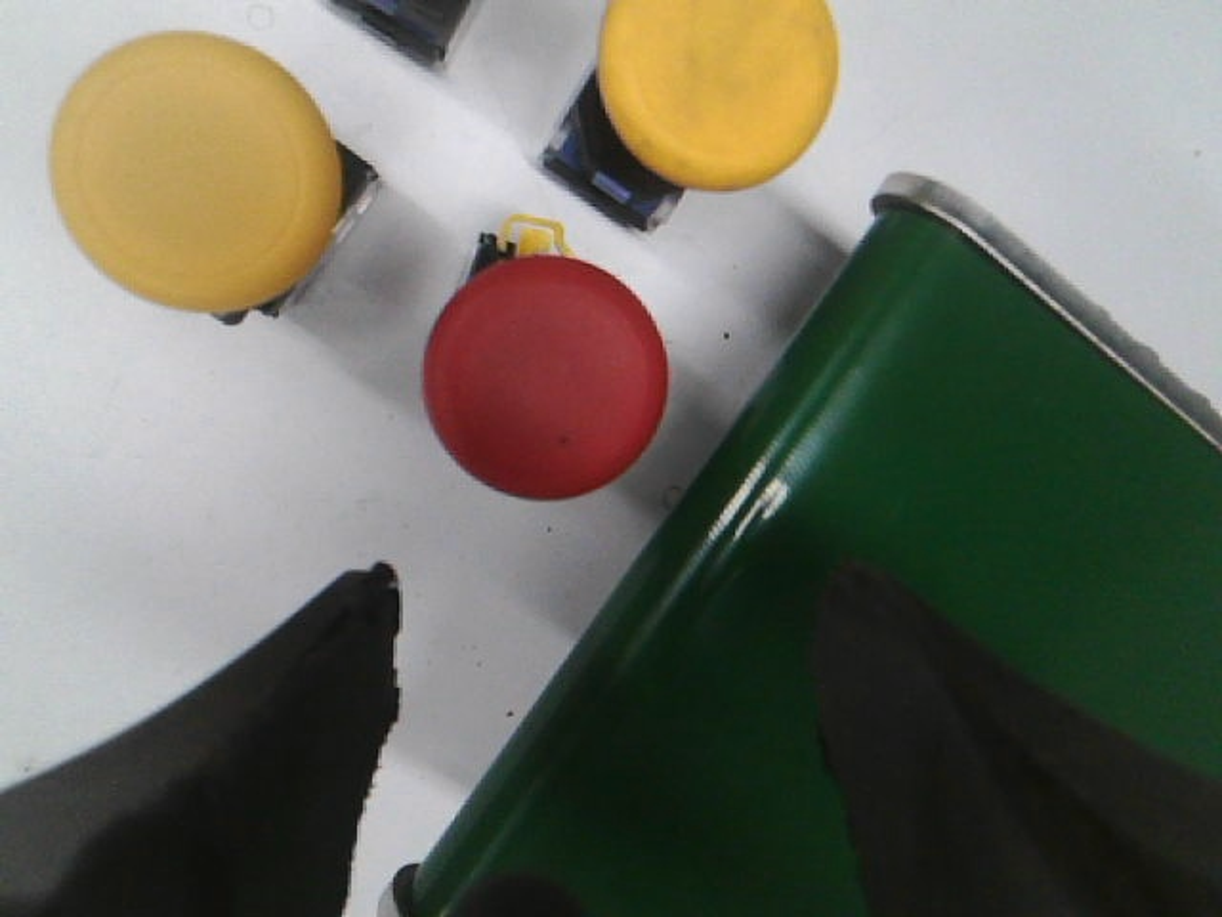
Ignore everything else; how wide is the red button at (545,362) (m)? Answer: I'd say 0.037 m.
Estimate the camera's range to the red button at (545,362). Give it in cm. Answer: 14.3 cm, roughly.
